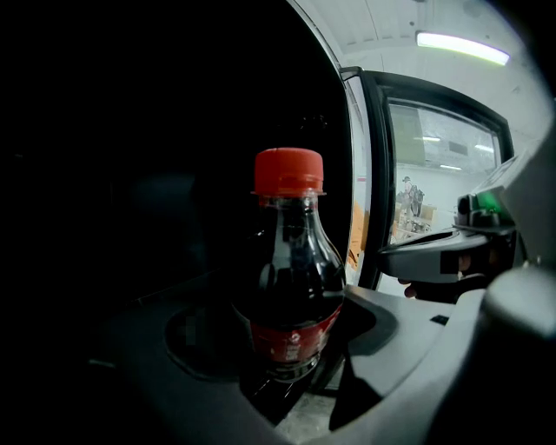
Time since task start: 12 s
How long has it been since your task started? It has been 12 seconds since the task started.
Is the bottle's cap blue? No, it's red.
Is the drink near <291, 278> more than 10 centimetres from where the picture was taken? No
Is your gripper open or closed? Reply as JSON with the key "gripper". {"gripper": "open"}
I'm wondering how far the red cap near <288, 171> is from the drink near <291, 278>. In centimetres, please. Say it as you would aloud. Seven centimetres
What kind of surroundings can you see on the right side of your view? There is a bright indoor space with white walls and a lit ceiling light.
